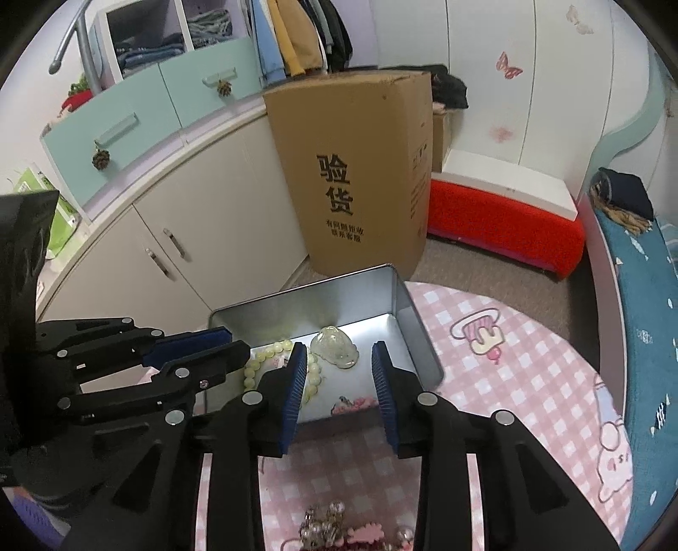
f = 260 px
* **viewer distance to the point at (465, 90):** 795 mm
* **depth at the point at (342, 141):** 653 mm
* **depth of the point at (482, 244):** 1076 mm
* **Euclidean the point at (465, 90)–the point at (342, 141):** 697 mm
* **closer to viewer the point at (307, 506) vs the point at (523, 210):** the point at (307, 506)
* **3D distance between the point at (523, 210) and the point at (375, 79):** 768 mm
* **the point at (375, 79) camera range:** 479 mm
